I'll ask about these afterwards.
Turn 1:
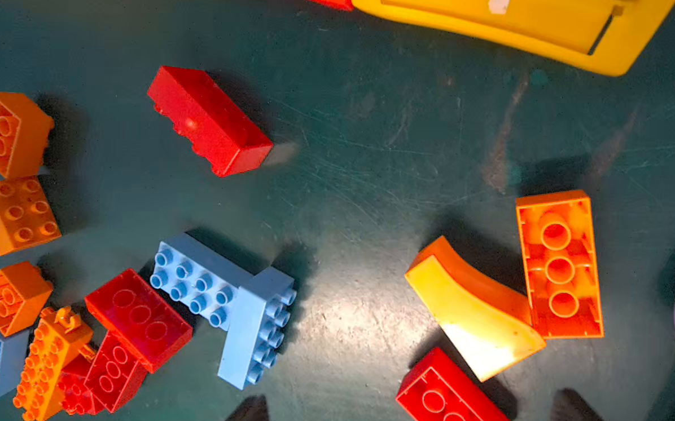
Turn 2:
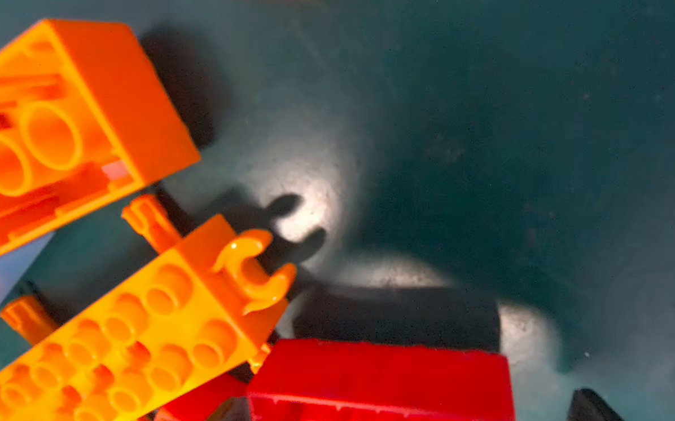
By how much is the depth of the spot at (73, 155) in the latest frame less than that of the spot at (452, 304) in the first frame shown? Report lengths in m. 0.093 m.
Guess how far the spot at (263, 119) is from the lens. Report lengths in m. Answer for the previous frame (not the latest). 0.242 m.
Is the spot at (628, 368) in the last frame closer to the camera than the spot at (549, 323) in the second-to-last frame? Yes.
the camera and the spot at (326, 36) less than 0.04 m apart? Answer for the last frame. No.
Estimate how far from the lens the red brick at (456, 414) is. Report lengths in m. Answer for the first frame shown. 0.205 m.
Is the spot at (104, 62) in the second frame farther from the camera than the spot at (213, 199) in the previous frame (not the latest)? No.
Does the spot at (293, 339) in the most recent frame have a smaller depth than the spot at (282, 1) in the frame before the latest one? Yes.
